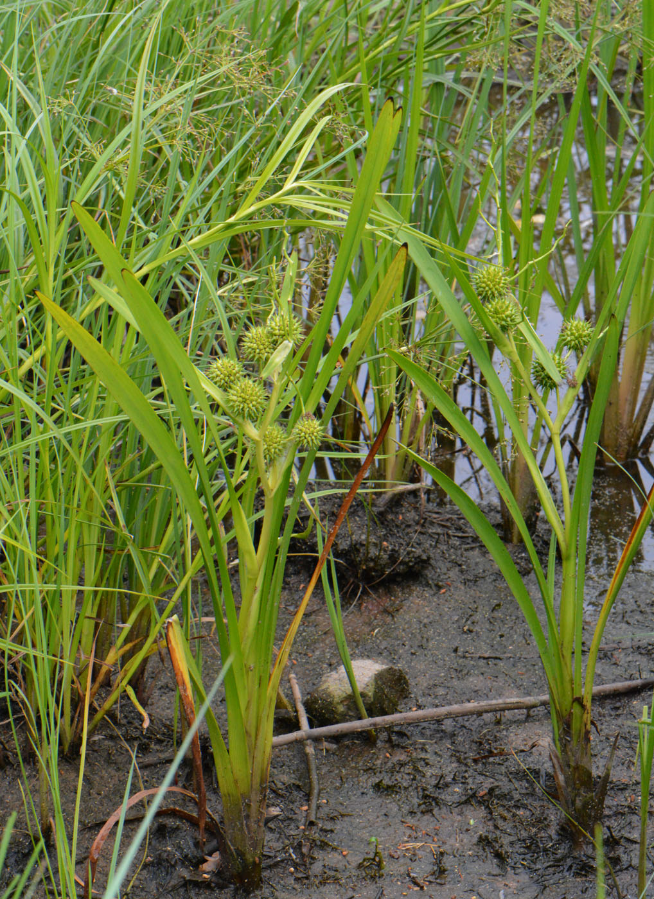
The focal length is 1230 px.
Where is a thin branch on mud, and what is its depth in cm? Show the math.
Pixel: (308, 754)
Edge pixels: (290, 672), (316, 822)
Size in the image = √((316 - 290)² + (822 - 672)²) = 152 px
Real size ≈ 11.8 cm
Distance = focal length · real size / size in the image = 1230 · 11.8 / 152 = 95.5 cm
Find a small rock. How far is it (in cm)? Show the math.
Pixel: (371, 690)
Edge pixels: (305, 707), (406, 680)
Size in the image = √((406 - 305)² + (707 - 680)²) = 105 px
Real size ≈ 8.6 cm
Distance = focal length · real size / size in the image = 1230 · 8.6 / 105 = 100.7 cm
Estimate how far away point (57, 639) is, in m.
0.894
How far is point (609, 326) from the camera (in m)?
0.834
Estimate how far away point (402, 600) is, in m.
1.194
